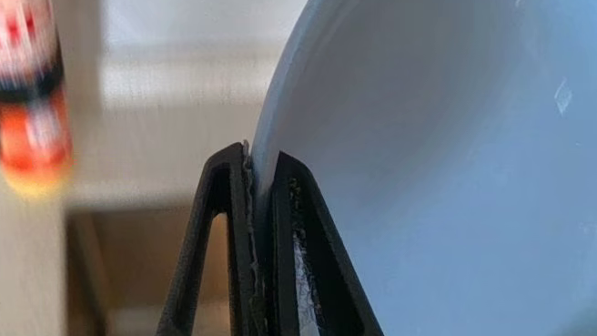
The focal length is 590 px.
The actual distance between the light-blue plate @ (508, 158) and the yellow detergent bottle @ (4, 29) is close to twenty-six centimetres.
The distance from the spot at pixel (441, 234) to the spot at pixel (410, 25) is seven centimetres.
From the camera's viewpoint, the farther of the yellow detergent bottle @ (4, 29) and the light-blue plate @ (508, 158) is the yellow detergent bottle.
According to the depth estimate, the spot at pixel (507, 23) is eighteen centimetres from the camera.
